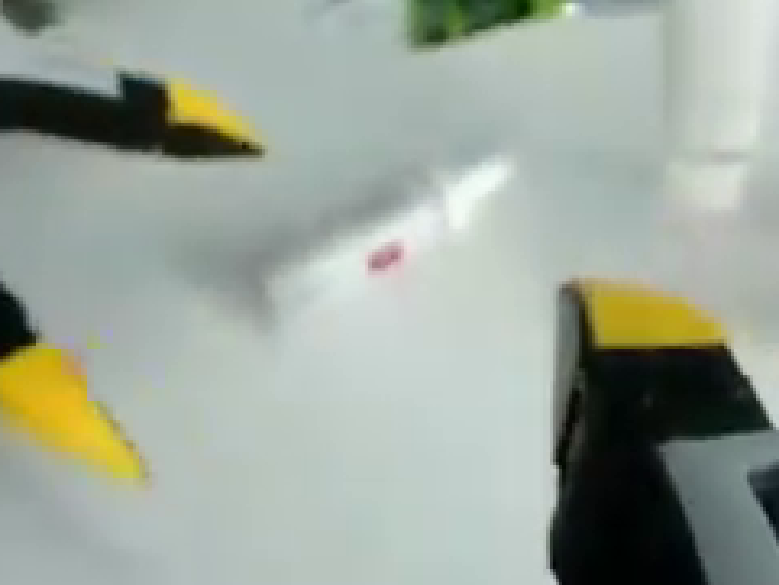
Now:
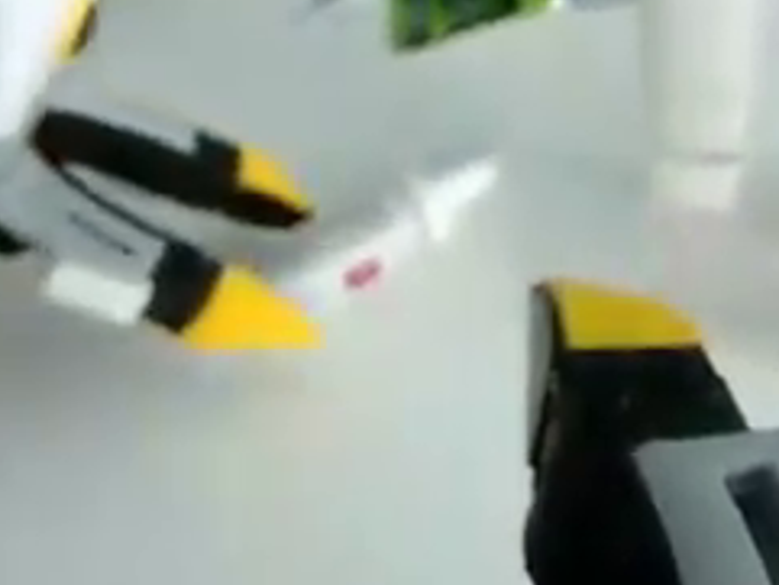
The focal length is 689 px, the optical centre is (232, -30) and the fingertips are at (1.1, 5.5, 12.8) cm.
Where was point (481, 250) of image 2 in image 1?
[498, 240]
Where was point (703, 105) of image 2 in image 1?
[722, 111]
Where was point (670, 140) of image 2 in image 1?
[686, 142]
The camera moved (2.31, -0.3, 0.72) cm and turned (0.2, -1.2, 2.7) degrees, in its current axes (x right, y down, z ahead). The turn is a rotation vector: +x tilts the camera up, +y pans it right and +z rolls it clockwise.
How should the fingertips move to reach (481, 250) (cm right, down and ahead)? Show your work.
Match in image 1: (498, 240)
Lens distortion: too large to triangulate
Estimated depth ≈ 24.3 cm
Right of the camera ≈ 9.8 cm
Down from the camera ≈ 11.1 cm
Offset = (right, down, depth) - fingertips = (9.8, 11.1, 24.3) - (1.1, 5.5, 12.8) = (8.7, 5.6, 11.5) cm
Between the fingers? no
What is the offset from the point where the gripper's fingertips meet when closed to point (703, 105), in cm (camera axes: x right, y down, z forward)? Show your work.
Match in image 1: (722, 111)
Lens distortion: too large to triangulate
Estimated depth ≈ 18.9 cm
Right of the camera ≈ 15.8 cm
Down from the camera ≈ 4.5 cm
Offset = (right, down, depth) - fingertips = (15.8, 4.5, 18.9) - (1.1, 5.5, 12.8) = (14.7, -1.0, 6.1) cm
Between the fingers? no
